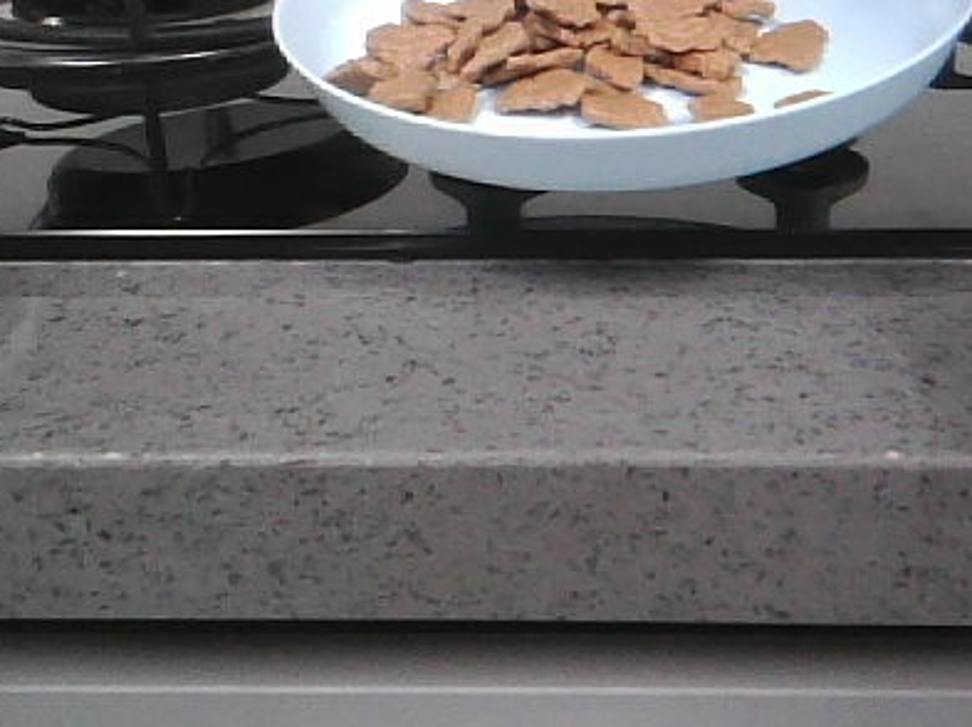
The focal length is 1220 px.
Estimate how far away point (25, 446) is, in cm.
23.7
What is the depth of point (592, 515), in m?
0.24
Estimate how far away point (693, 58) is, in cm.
29.6
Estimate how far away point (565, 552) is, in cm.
24.1
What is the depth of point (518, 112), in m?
0.29
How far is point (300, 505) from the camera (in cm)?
23.7
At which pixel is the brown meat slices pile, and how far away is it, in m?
(656, 43), 0.300 m
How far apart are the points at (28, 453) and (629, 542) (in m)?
0.12
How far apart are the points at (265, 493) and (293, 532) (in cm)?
1.0
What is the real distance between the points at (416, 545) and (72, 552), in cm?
6.9
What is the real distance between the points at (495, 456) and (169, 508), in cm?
6.6
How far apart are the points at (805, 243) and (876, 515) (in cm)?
9.2
